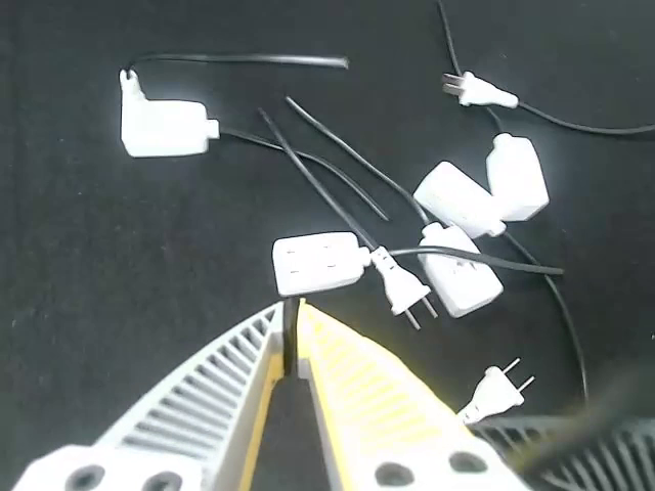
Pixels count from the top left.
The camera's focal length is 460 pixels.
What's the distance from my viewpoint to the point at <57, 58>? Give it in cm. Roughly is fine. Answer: 31 cm.
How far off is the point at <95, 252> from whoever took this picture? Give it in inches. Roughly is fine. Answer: 11 in.
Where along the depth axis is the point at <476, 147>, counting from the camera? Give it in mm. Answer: 323 mm.
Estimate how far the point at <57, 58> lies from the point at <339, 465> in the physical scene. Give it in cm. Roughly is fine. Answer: 34 cm.
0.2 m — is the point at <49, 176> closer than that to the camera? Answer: No.
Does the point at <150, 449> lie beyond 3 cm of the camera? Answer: Yes.
